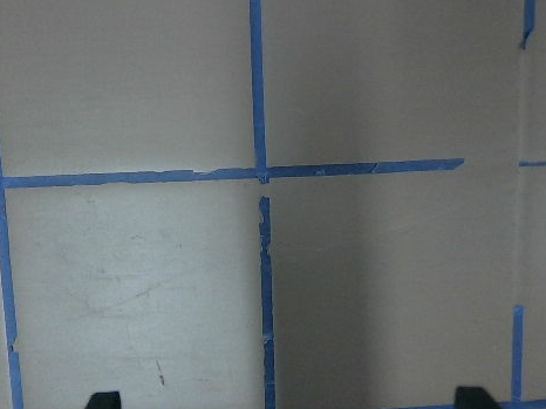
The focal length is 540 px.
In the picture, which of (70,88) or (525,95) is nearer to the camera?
(70,88)

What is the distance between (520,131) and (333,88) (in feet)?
0.587

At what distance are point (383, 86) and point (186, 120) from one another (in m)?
0.181

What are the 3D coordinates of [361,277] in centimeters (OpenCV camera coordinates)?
(8.3, 6.9, 51.9)

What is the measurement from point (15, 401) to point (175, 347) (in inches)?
6.40

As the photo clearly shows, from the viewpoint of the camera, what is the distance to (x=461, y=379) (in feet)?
1.773

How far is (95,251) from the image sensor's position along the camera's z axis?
1.626 feet

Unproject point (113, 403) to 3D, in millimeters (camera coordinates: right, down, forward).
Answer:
(-41, 51, 137)

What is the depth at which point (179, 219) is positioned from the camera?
0.498 metres

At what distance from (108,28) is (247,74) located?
0.129 m

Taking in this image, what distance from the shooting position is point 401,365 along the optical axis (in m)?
0.533

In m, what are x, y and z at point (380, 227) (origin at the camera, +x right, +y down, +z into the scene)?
(0.100, 0.022, 0.514)

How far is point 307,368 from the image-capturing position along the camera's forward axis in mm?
526

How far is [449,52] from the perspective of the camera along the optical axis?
19.57 inches

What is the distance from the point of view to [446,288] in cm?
52.7

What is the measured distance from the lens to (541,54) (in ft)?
1.654

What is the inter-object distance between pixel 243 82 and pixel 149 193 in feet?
0.434

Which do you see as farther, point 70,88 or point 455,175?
point 455,175

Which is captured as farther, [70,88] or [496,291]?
[496,291]

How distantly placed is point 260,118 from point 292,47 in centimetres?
6.9

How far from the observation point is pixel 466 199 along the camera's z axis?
51.7cm
